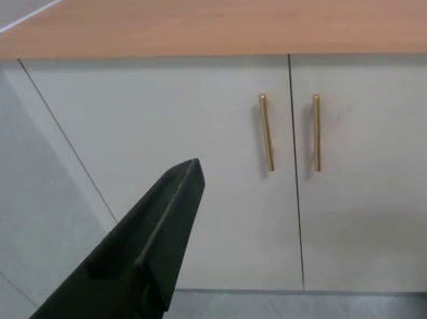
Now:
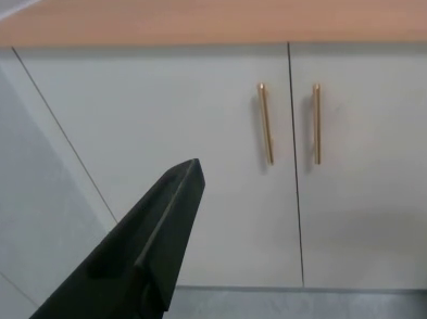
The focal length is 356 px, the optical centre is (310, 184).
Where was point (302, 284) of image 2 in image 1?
[302, 286]
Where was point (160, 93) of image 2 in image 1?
[162, 102]
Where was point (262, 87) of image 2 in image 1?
[263, 97]
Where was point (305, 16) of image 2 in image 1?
[306, 27]
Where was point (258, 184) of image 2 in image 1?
[258, 190]
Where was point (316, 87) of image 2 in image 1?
[316, 97]
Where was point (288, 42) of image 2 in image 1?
[289, 55]
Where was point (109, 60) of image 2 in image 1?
[112, 70]
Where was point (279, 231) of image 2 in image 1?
[280, 235]
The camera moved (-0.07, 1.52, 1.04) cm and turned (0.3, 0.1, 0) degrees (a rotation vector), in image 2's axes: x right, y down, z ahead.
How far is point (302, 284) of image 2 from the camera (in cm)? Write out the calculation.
In image 1: (302, 286)
Lens distortion: small
Without the rotation = (302, 286) rotated by (-0.3, -0.1, 0) degrees = (301, 288)
Shift in y = 288 - 284 = 4 px, too small to triangulate
Depth by eye ≈ 98.3 cm
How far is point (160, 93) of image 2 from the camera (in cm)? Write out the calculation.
In image 1: (162, 102)
Lens distortion: small
Without the rotation = (162, 102) rotated by (-0.3, -0.1, 0) degrees = (161, 104)
Shift in y = 104 - 93 = 11 px
Pixels from centre = 104 - 184 = -80 px
Depth = (focal length * move down - pixels from centre * move ahead) / shift = (356 * 1.52 - (-80) * 1.04) / 11 = (541.12 - (-83.2)) / 11 = 624.32 / 11 = 56.8 cm
